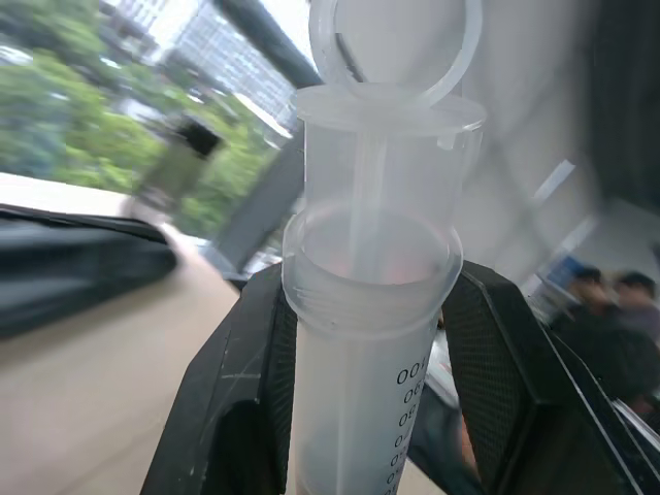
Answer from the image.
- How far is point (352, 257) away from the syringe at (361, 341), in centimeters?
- 1.7 centimeters
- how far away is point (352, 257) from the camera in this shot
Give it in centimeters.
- 8.0 centimeters
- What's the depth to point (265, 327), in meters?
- 0.070 meters
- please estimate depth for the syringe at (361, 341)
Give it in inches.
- 3.2 inches
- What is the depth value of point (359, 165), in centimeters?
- 7.2 centimeters
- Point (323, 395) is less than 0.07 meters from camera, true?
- no
